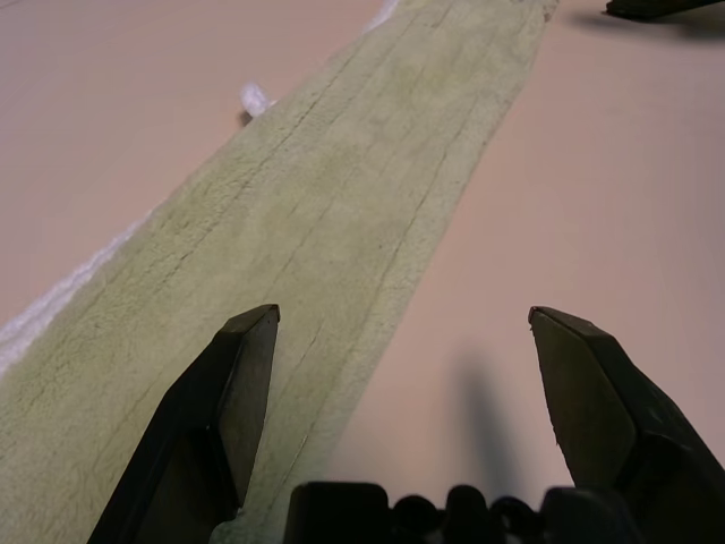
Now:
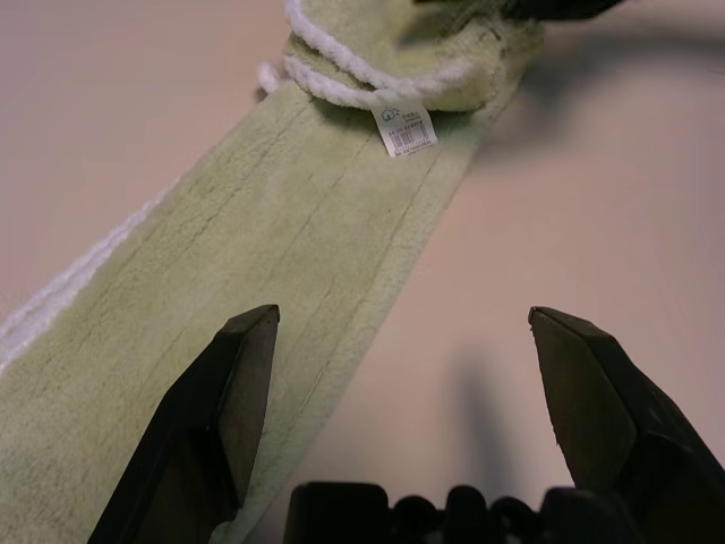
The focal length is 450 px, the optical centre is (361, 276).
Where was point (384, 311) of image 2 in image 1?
[376, 360]
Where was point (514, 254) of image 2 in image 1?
[518, 292]
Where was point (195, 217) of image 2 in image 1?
[167, 255]
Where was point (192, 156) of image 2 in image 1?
[166, 188]
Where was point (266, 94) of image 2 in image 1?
[250, 118]
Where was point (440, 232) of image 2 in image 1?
[436, 269]
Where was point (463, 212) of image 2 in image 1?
[461, 246]
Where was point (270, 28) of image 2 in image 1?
[253, 51]
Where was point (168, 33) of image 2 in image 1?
[146, 57]
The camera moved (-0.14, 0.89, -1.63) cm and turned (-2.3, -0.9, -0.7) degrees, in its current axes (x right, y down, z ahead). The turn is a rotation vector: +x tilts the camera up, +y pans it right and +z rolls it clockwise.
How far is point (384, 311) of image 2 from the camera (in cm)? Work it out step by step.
In image 1: (376, 360)
Lens distortion: small
Without the rotation = (376, 360) rotated by (2.3, 0.9, 0.7) degrees = (382, 342)
Shift in y = 342 - 311 = 31 px
Pixels from centre = 342 - 276 = 66 px
Depth = (focal length × move down - pixels from centre × move ahead) / shift = (450 × 0.89 - 66 × (-1.63)) / 31 = (400.5 - (-107.58)) / 31 = 508.08 / 31 = 16.4 cm
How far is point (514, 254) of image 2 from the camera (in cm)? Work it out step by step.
In image 1: (518, 292)
Lens distortion: small
Without the rotation = (518, 292) rotated by (2.3, 0.9, 0.7) degrees = (526, 276)
Shift in y = 276 - 254 = 22 px
Pixels from centre = 276 - 276 = 0 px
Depth = (focal length × move down - pixels from centre × move ahead) / shift = (450 × 0.89 - 0 × (-1.63)) / 22 = (400.5 - 0) / 22 = 400.5 / 22 = 18.2 cm
